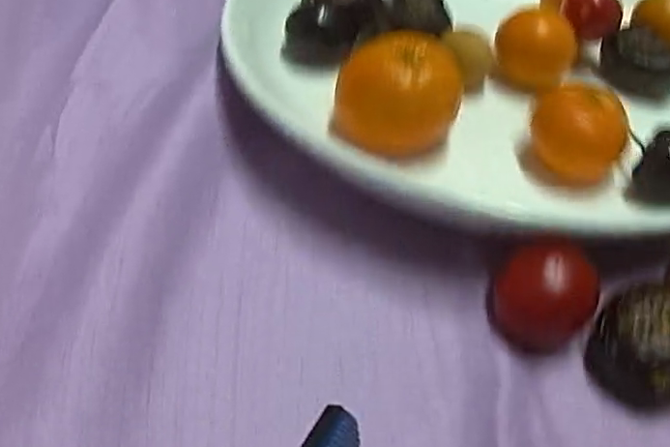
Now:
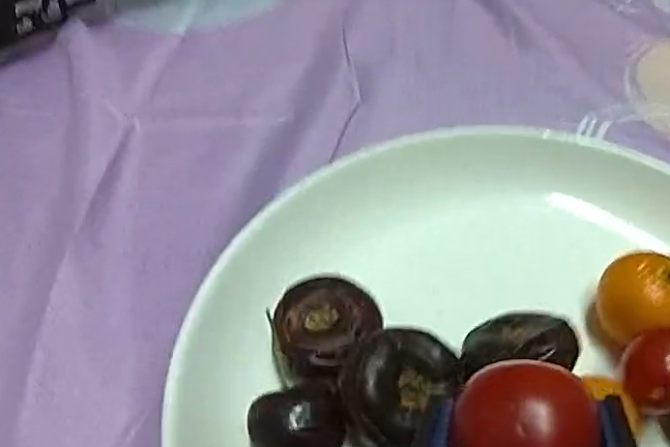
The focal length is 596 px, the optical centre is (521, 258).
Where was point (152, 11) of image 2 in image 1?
out of view
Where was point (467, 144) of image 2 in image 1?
out of view
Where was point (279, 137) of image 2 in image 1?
out of view
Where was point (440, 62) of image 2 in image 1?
out of view
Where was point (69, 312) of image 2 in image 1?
[123, 17]
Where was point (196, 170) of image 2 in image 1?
out of view
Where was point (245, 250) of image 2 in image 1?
out of view
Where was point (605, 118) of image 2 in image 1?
out of view
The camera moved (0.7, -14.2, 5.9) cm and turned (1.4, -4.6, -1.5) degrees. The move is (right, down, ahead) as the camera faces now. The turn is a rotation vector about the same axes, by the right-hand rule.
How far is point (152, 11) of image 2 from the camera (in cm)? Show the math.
Match in image 1: out of view, so can't triangulate
Depth ≈ 35.3 cm
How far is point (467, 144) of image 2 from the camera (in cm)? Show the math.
Match in image 1: out of view, so can't triangulate
Depth ≈ 25.5 cm
